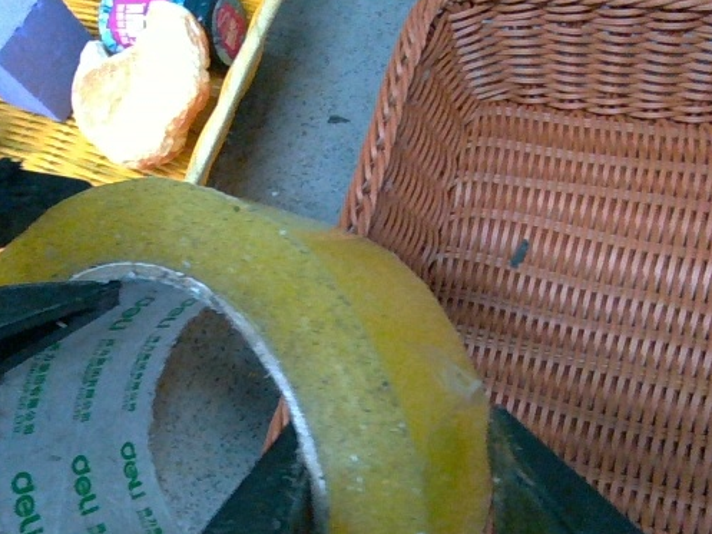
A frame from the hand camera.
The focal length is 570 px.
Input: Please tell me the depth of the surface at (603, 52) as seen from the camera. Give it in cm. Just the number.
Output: 28.9
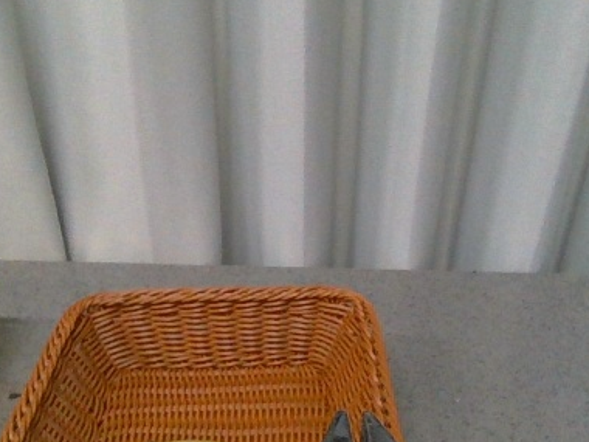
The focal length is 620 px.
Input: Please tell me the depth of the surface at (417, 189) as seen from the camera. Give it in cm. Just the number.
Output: 63.1
